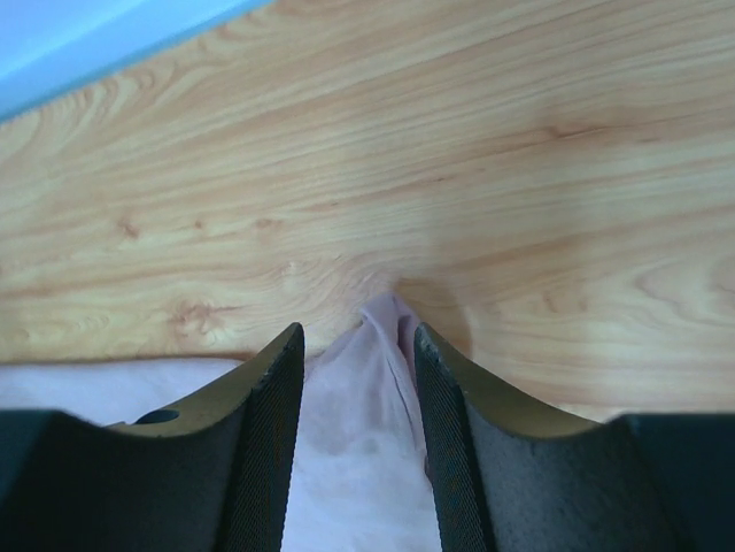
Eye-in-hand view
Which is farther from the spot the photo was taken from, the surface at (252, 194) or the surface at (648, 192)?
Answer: the surface at (252, 194)
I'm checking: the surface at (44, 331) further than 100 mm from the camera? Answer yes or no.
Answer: yes
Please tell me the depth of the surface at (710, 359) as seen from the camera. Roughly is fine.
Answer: ~163 mm
